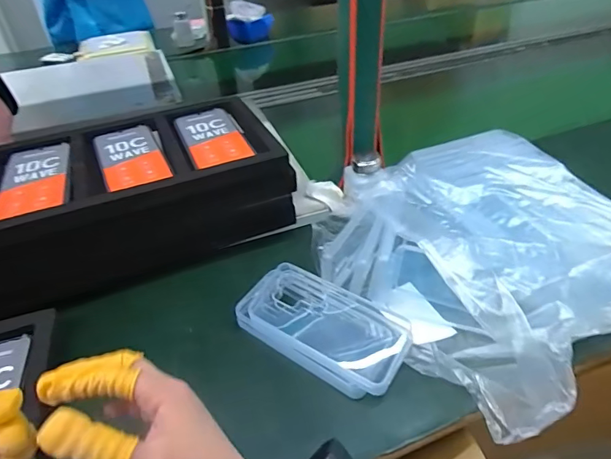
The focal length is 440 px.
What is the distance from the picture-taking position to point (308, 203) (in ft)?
2.209

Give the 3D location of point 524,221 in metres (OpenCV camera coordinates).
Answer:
(0.256, -0.009, 0.507)

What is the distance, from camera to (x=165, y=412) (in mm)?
254

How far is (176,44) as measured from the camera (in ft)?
4.736

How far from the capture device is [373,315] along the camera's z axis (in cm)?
50.1

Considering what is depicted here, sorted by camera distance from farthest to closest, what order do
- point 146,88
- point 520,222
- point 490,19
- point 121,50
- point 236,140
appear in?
point 490,19, point 121,50, point 146,88, point 236,140, point 520,222

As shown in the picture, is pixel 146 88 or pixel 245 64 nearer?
pixel 146 88

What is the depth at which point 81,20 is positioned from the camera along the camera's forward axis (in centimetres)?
156.2

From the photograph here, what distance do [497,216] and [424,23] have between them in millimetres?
1241

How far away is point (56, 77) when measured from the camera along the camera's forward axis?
47.08 inches

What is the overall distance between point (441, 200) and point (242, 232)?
26.5cm

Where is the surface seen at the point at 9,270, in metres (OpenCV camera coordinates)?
(-0.318, 0.044, 0.468)

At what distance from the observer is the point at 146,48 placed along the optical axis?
1.383m

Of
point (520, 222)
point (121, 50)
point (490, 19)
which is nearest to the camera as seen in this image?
point (520, 222)

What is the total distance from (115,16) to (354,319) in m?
1.647

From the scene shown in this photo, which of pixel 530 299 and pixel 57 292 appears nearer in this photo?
pixel 530 299

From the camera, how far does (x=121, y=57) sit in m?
1.297

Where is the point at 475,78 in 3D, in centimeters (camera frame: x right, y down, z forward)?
(46.0, -40.7, 117.5)

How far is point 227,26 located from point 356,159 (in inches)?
40.49

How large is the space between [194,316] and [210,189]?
0.158 metres

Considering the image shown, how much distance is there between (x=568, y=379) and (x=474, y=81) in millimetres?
973

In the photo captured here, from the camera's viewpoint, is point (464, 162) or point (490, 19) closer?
point (464, 162)

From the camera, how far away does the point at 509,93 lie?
1184mm
